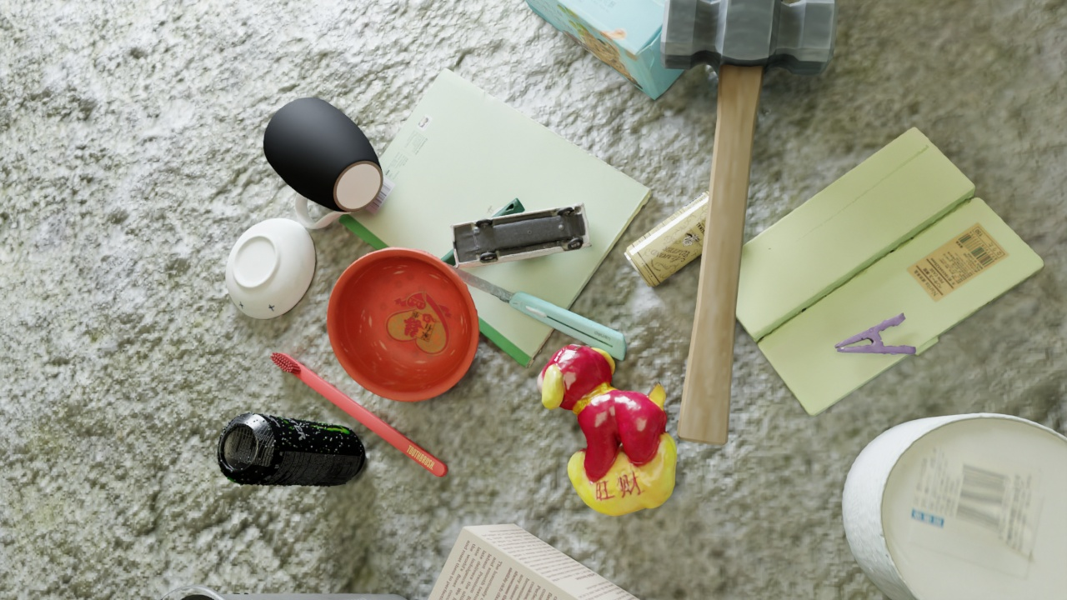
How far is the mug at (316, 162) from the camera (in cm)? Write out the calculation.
Edge pixels: (293, 100), (351, 212)
Physical size ≈ 11.8 cm
Apparent size = √((351 − 293)² + (212 − 100)²) = 126 px
Focal length ≈ 760 px
Distance from the camera = focal length × physical size ÷ apparent size = 760 × 11.8 ÷ 126 = 71.2 cm
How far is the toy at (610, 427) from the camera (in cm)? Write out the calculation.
Edge pixels: (572, 344), (634, 512)
Physical size ≈ 13.4 cm
Apparent size = √((634 − 572)² + (512 − 344)²) = 179 px
Distance from the camera = focal length × physical size ÷ apparent size = 760 × 13.4 ÷ 179 = 56.9 cm
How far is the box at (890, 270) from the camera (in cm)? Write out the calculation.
Edge pixels: (762, 351), (980, 198)
Physical size ≈ 19.2 cm
Apparent size = √((980 − 762)² + (351 − 198)²) = 266 px
Distance from the camera = focal length × physical size ÷ apparent size = 760 × 19.2 ÷ 266 = 54.9 cm
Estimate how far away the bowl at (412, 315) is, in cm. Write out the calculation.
Edge pixels: (406, 248), (406, 402)
Physical size ≈ 13.0 cm
Apparent size = 402 − 248 = 154 px
Distance from the camera = focal length × physical size ÷ apparent size = 760 × 13.0 ÷ 154 = 64.2 cm
